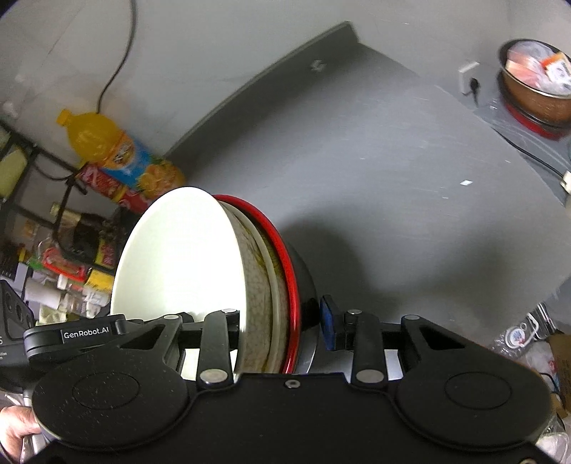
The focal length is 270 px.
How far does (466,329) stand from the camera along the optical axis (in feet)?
0.593

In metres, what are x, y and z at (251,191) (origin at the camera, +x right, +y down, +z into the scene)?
(-0.058, -0.065, 0.368)

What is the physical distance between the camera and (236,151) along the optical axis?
42.4 centimetres

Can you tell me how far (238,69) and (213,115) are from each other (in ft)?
0.318

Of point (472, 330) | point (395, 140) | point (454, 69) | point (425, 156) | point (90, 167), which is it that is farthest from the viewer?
point (454, 69)

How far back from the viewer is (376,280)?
240 millimetres

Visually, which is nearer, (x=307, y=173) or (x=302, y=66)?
(x=307, y=173)

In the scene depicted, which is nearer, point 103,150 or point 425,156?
point 425,156

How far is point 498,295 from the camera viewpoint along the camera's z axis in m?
0.176

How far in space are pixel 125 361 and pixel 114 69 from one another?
46.8 cm

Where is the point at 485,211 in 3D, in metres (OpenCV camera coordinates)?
(0.185, -0.025, 0.204)

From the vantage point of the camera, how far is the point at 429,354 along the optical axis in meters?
0.062

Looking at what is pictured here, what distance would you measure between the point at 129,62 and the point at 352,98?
36.7 centimetres

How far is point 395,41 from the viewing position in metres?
0.410

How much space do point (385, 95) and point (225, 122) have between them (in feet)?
0.950

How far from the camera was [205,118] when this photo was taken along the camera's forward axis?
17.40 inches

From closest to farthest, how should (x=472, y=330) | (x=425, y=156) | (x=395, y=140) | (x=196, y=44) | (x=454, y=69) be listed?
(x=472, y=330), (x=425, y=156), (x=395, y=140), (x=196, y=44), (x=454, y=69)

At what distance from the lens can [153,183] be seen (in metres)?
0.417

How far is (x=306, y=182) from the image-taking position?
323 millimetres

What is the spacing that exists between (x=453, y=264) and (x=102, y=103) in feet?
1.840

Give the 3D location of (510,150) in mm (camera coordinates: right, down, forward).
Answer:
(236, -94, 202)

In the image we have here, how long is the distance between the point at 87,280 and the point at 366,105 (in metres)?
0.544

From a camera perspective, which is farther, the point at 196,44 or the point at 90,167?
the point at 90,167
